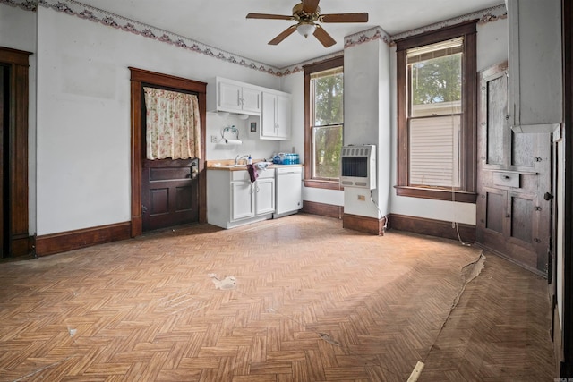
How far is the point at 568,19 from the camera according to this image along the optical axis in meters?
1.33

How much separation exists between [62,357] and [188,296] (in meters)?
0.95

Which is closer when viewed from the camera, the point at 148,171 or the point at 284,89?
the point at 148,171

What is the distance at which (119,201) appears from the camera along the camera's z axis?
444cm

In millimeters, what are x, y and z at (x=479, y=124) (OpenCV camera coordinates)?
(2501, -859, 4082)

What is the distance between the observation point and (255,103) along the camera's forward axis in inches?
231

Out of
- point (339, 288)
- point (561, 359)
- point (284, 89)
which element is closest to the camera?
point (561, 359)

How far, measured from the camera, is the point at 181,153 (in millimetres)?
5105

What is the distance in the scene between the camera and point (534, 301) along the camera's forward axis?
2.53m

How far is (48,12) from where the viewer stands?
3707mm

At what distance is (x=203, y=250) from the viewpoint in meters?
3.96

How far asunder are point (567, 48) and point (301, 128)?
5.19 meters

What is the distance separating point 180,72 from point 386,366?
4884mm

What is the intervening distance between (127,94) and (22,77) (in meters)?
1.13

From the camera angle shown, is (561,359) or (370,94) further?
(370,94)

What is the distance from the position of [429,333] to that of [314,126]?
186 inches

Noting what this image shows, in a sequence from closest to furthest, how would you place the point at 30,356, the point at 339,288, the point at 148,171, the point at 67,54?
1. the point at 30,356
2. the point at 339,288
3. the point at 67,54
4. the point at 148,171

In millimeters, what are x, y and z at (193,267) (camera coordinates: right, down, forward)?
(-987, 820, 3354)

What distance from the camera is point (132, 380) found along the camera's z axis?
5.41ft

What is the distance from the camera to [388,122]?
497cm

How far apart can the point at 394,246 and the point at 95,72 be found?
4530 mm

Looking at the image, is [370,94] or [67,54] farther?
[370,94]

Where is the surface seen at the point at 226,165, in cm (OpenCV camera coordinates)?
(-110, -48, 580)
